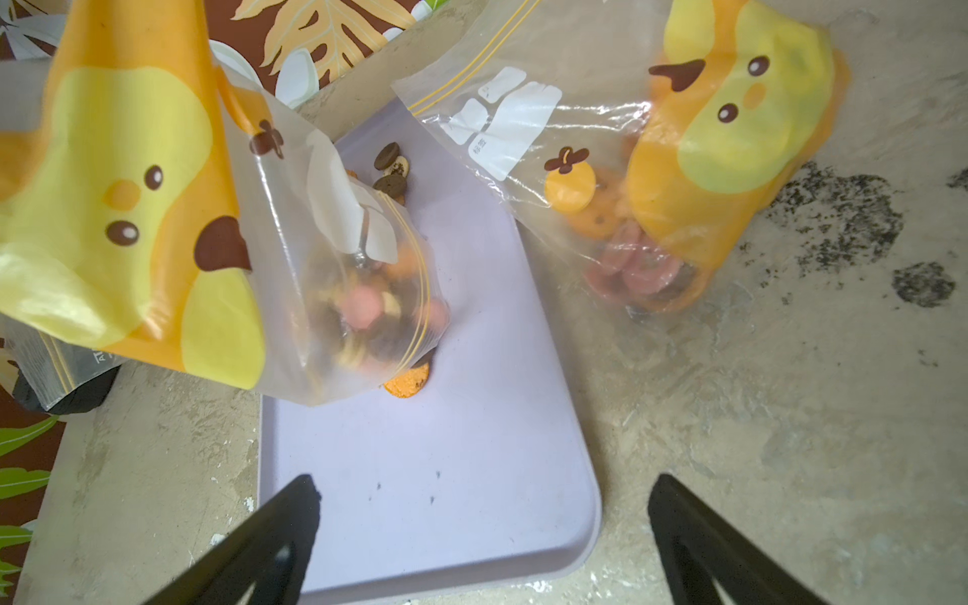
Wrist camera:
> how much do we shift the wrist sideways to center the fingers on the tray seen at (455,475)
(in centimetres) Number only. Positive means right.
-1.8
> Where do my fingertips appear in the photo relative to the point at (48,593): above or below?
above
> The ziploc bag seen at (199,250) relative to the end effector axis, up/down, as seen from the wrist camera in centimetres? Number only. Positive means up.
5.3
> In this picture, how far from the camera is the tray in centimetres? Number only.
21.7
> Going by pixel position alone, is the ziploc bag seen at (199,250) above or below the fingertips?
above
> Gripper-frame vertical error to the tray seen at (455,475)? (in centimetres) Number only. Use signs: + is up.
-10.2
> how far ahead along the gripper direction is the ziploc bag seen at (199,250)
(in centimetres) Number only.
4.1
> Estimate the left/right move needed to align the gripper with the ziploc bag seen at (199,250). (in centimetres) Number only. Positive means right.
-9.2
